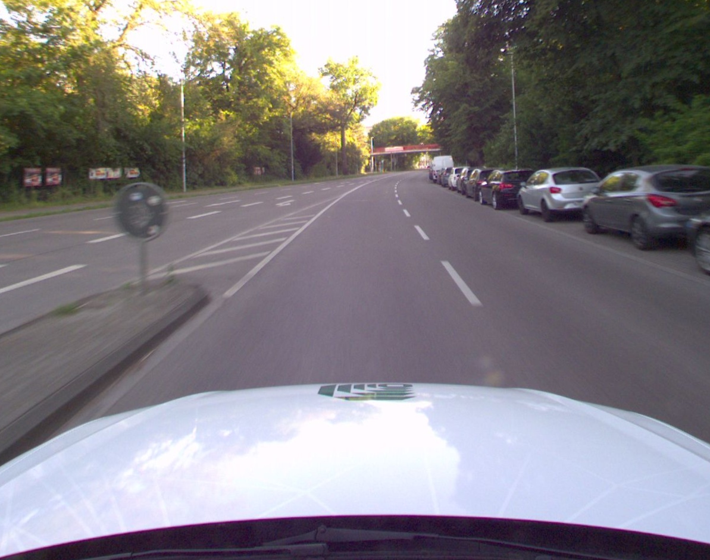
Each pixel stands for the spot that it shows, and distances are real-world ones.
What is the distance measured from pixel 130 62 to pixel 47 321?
35380 mm

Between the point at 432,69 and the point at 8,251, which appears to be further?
the point at 432,69

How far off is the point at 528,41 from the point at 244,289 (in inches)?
674

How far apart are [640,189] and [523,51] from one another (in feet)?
54.3

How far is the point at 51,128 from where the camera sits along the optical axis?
25.4 meters

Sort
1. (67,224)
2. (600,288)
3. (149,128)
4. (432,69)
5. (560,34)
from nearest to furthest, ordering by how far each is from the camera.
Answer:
(600,288)
(67,224)
(560,34)
(149,128)
(432,69)

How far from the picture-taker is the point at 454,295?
712 centimetres

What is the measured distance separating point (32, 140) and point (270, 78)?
37927mm

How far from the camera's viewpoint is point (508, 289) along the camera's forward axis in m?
7.48

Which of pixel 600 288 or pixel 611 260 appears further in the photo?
pixel 611 260

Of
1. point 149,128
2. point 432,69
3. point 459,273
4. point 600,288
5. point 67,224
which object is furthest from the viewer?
point 432,69

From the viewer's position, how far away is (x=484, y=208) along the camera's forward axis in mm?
21423

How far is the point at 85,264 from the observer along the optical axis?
10143 millimetres

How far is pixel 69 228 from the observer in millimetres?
16895

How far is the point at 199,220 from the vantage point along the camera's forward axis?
18296 millimetres

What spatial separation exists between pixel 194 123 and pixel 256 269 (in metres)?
38.1

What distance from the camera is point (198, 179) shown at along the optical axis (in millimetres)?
44607

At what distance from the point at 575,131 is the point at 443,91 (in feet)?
116

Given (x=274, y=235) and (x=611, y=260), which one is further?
(x=274, y=235)

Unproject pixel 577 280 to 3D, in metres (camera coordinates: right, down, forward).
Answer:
(3.00, -0.03, 7.92)

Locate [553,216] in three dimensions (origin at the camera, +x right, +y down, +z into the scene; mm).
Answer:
(5348, -1745, 15472)

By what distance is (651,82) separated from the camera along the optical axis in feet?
62.5

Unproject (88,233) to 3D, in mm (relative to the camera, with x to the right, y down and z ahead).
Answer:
(-7018, -1257, 15267)
